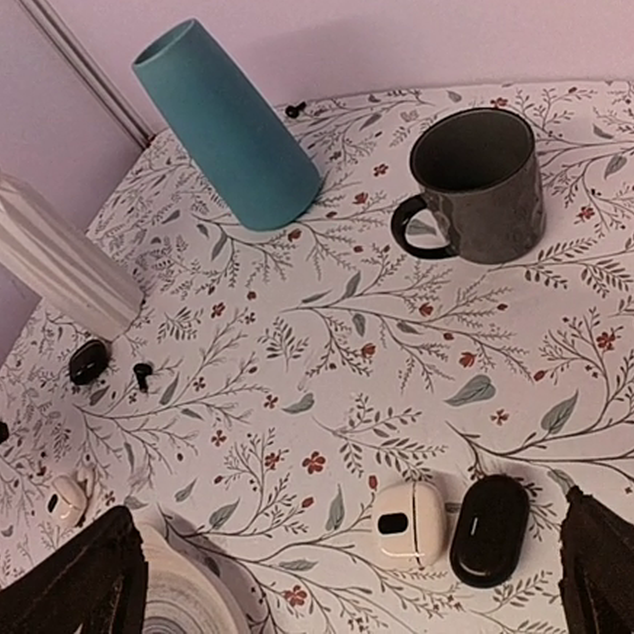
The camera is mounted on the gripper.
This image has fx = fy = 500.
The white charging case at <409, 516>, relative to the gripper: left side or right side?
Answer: right
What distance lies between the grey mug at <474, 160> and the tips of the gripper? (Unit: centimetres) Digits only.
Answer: 32.5
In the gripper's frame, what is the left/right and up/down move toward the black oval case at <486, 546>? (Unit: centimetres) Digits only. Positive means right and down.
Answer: 7.6, 14.2
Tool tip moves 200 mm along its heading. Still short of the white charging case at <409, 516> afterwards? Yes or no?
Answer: no
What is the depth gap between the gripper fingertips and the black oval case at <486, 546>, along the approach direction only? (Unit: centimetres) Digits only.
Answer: 9.1
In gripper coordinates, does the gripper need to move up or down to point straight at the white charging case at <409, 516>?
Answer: down
